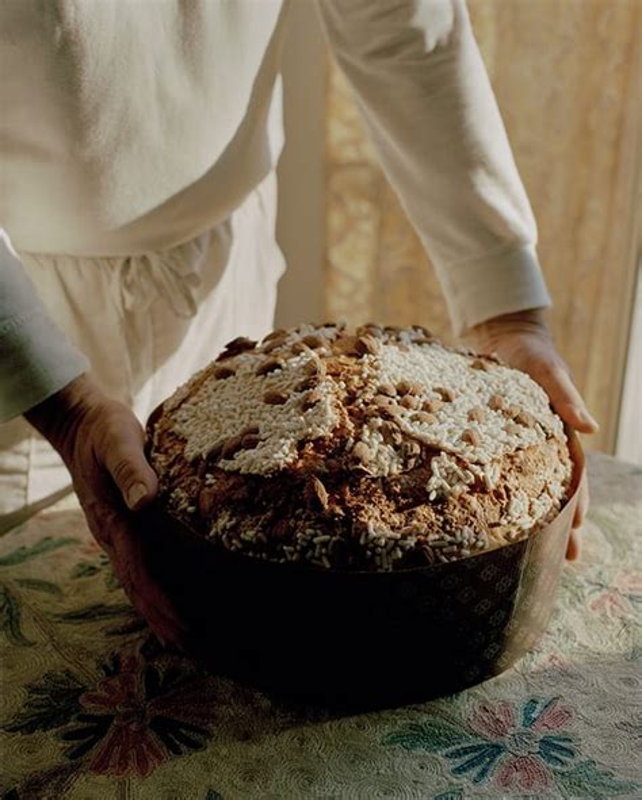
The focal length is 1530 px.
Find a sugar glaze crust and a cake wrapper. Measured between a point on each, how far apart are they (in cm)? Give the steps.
Sugar glaze crust: pixel (360, 450), depth ≈ 97.4 cm
Cake wrapper: pixel (360, 613), depth ≈ 92.6 cm
Gap across the image ≈ 9.8 cm
Depth gap = 97.4 - 92.6 = 4.8 cm
Distance = √(gap across the image² + depth gap²) = √(9.8² + 4.8²) = 10.9 cm
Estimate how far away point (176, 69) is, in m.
1.14
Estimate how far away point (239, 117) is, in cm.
121.2
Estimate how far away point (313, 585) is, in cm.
92.3
